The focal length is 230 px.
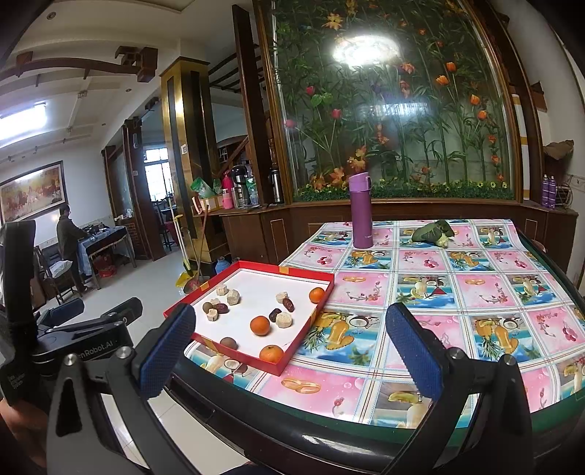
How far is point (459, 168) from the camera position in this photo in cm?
116.8

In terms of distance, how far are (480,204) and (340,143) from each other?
1.086 meters

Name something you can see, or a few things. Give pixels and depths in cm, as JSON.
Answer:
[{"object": "red tray", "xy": [322, 292], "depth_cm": 42.3}, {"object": "desk", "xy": [431, 263], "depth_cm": 49.0}, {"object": "purple flask", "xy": [361, 210], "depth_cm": 63.2}]

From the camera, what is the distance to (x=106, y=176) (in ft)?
11.759

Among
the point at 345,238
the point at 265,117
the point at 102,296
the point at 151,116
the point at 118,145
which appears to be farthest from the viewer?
the point at 118,145

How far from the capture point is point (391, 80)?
1.138m

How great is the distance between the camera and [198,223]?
2.205m

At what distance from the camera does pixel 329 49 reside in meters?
1.226

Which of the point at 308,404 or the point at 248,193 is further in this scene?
the point at 248,193

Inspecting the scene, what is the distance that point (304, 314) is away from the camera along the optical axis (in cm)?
39.9

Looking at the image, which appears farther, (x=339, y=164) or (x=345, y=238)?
(x=339, y=164)

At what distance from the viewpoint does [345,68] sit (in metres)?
1.249

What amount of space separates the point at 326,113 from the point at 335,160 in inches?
14.65

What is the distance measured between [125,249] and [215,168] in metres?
2.630

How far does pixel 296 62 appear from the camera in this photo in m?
1.376

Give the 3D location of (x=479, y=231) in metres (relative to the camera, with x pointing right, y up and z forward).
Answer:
(0.637, 0.033, 0.556)

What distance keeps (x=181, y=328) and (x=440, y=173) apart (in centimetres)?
167.0

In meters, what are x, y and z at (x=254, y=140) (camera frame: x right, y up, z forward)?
(-0.293, 0.831, 1.719)
